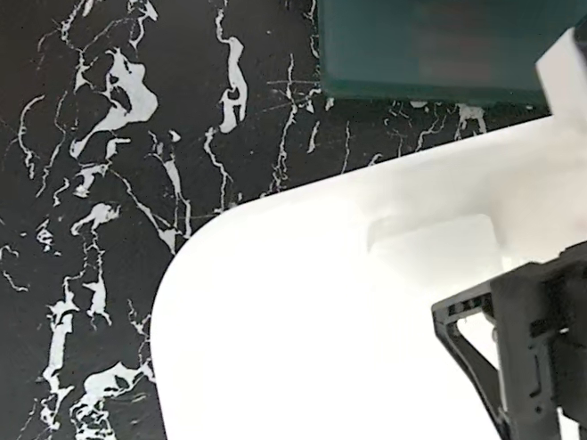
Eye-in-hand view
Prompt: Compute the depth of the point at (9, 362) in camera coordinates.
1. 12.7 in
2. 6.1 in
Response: 1

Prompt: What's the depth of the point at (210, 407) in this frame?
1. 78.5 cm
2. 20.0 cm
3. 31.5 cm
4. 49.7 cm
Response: 3

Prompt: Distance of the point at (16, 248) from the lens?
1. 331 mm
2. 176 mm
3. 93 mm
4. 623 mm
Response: 1

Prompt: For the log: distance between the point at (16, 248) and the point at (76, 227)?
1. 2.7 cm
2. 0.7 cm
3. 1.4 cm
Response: 1

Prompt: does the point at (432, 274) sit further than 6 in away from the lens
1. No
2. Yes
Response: 2

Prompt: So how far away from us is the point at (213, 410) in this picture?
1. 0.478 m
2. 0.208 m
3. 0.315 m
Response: 3

